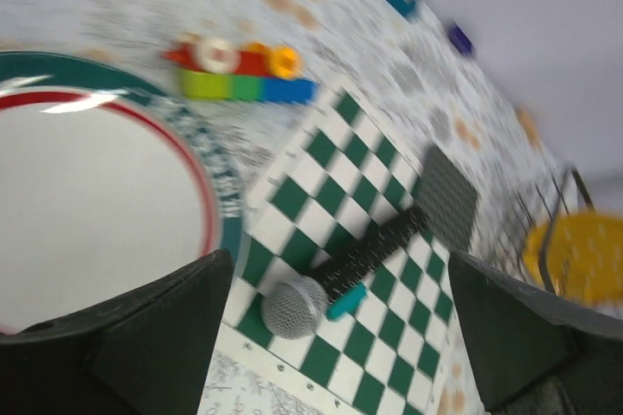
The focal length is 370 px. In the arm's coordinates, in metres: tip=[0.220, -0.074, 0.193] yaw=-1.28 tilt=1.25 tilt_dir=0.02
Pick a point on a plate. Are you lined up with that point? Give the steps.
Plate: pixel (108, 194)
Spot straight below the gripper: (188, 286)
Gap right in the picture ≈ -0.065 m
Gap up in the picture ≈ 0.054 m
Picture right, in the arm's axes = (cos(yaw), sin(yaw)) = (cos(-1.28), sin(-1.28)) = (0.287, -0.958)
Picture up, in the arm's axes = (-sin(yaw), cos(yaw)) = (0.958, 0.287)
Move = gap right * picture right + gap up * picture up = -0.065 * (0.287, -0.958) + 0.054 * (0.958, 0.287) = (0.033, 0.078) m
New position = tip + move = (0.220, -0.074) + (0.033, 0.078) = (0.253, 0.004) m
Distance to move = sqrt(0.033^2 + 0.078^2) = 0.085 m
Lined up (within 0.02 m)? 0.085 >= 0.02, so no
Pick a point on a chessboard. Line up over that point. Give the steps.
Chessboard: pixel (363, 367)
Spot straight below the gripper: (188, 286)
Gap right in the picture ≈ 0.186 m
Gap up in the picture ≈ -0.072 m
Picture right, in the arm's axes = (cos(yaw), sin(yaw)) = (cos(-1.28), sin(-1.28)) = (0.287, -0.958)
Picture up, in the arm's axes = (-sin(yaw), cos(yaw)) = (0.958, 0.287)
Move = gap right * picture right + gap up * picture up = 0.186 * (0.287, -0.958) + (-0.072) * (0.958, 0.287) = (-0.016, -0.199) m
New position = tip + move = (0.220, -0.074) + (-0.016, -0.199) = (0.204, -0.273) m
Distance to move = sqrt((-0.016)^2 + (-0.199)^2) = 0.200 m
Already lined up (within 0.02 m)? 0.200 >= 0.02, so no
